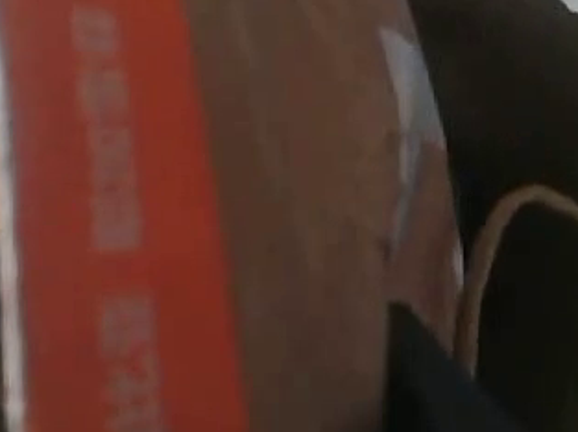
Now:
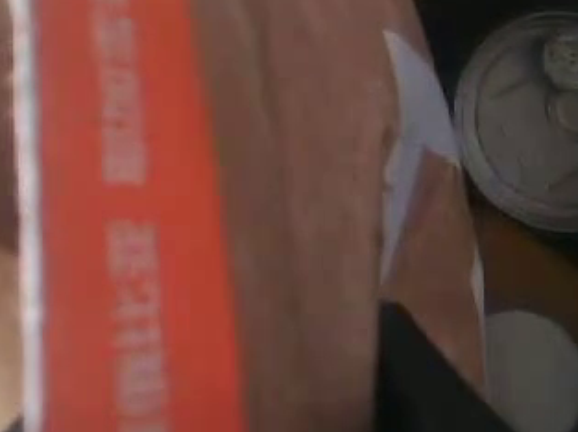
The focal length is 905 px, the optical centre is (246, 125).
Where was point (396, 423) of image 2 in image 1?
on the gripper
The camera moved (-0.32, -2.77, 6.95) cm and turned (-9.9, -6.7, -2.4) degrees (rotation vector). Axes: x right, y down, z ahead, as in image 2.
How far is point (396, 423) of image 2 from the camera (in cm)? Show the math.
Match in image 1: it moves with the camera, so can't triangulate
Depth ~ 9.1 cm
